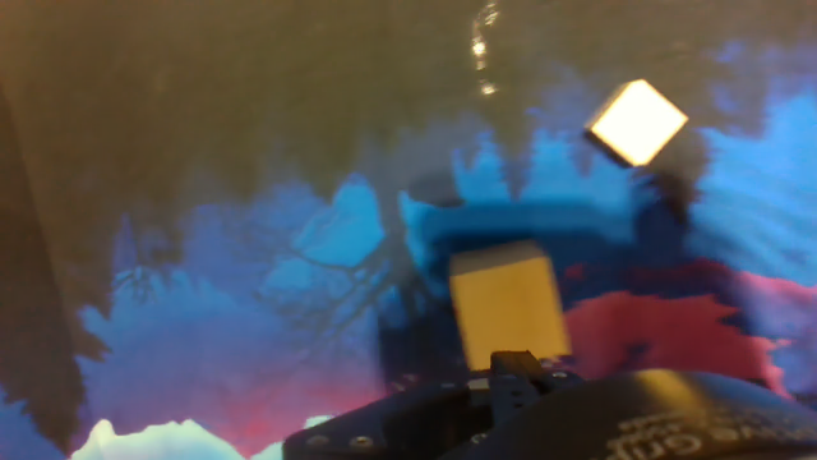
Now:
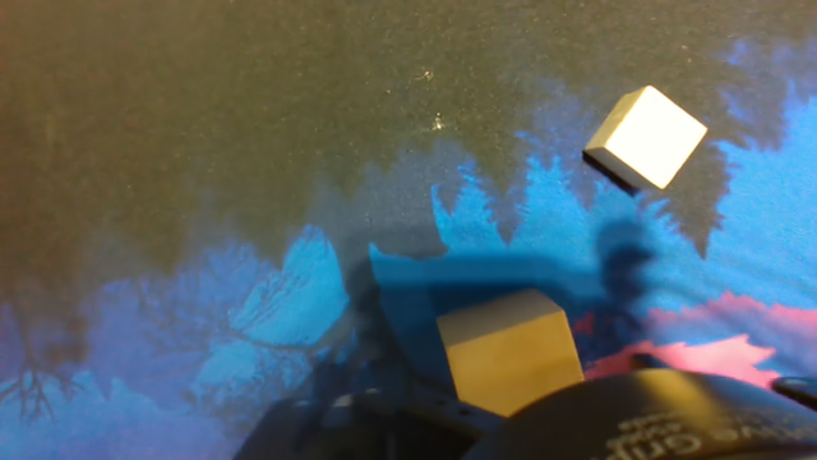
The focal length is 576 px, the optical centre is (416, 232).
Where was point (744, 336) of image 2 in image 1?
[712, 295]
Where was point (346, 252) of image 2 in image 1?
[383, 196]
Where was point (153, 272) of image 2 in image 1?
[235, 200]
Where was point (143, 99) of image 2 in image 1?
[232, 62]
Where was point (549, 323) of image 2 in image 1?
[531, 267]
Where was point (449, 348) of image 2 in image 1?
[452, 279]
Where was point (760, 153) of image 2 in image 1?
[741, 141]
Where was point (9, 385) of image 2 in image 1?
[125, 275]
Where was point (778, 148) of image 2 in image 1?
[758, 137]
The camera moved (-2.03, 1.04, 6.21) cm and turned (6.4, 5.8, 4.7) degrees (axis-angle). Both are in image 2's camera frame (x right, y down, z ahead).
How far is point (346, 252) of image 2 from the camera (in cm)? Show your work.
Same point in image 1: (383, 196)
Lens distortion: small
With the camera's turn undone = (383, 196) rotated by (-6.4, -5.8, -4.7) degrees = (324, 266)
Shift in x = 324 − 346 = -22 px
Pixels from centre = 324 − 416 = -92 px
Depth = (focal length × move right − pixels from centre × move ahead) / shift = (576 × (-2.03) − (-92) × 6.21) / (-22) = (-1169.28 − (-571.32)) / (-22) = -597.96 / (-22) = 27.2 cm
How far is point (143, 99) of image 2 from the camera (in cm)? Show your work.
Same point in image 1: (232, 62)
Lens distortion: small
With the camera's turn undone = (232, 62) rotated by (-6.4, -5.8, -4.7) degrees = (160, 143)
Shift in y = 143 − 99 = 44 px
Pixels from centre = 143 − 232 = -89 px
Depth = (focal length × move down − pixels from centre × move ahead) / shift = (576 × 1.04 − (-89) × 6.21) / 44 = (599.04 − (-552.69)) / 44 = 1151.73 / 44 = 26.2 cm
